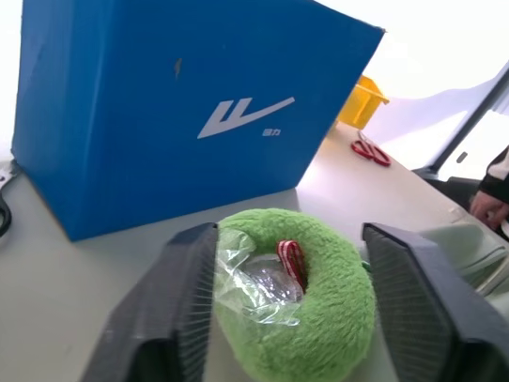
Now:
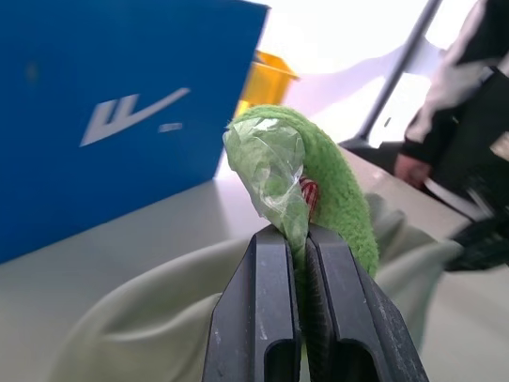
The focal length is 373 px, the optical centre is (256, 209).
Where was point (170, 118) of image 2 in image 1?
[274, 124]
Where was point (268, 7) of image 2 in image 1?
[384, 31]
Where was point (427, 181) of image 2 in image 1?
[504, 224]
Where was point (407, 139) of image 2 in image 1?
[488, 174]
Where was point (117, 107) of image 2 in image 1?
[233, 107]
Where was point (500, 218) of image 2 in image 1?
out of view
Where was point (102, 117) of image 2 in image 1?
[220, 115]
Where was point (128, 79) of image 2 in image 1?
[249, 82]
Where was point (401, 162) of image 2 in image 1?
[478, 199]
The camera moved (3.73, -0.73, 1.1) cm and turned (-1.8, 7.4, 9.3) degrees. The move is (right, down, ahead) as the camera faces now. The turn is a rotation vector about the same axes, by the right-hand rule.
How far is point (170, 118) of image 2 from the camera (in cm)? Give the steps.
Match in image 1: (274, 124)
Lens distortion: small
Corrected for the turn = (274, 124) rotated by (1.8, -7.4, -9.3) degrees = (211, 113)
Shift in x = 211 - 170 = 41 px
Pixels from centre = 211 - 256 = -45 px
Depth = (focal length * move right - pixels from centre * move ahead) / shift = (373 * 3.73 - (-45) * 1.1) / 41 = (1391.29 - (-49.5)) / 41 = 1440.79 / 41 = 35.1 cm
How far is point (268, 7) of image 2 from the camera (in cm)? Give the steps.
Match in image 1: (384, 31)
Lens distortion: small
Corrected for the turn = (384, 31) rotated by (1.8, -7.4, -9.3) degrees = (303, 8)
Shift in x = 303 - 268 = 35 px
Pixels from centre = 303 - 256 = 47 px
Depth = (focal length * move right - pixels from centre * move ahead) / shift = (373 * 3.73 - 47 * 1.1) / 35 = (1391.29 - 51.7) / 35 = 1339.59 / 35 = 38.3 cm
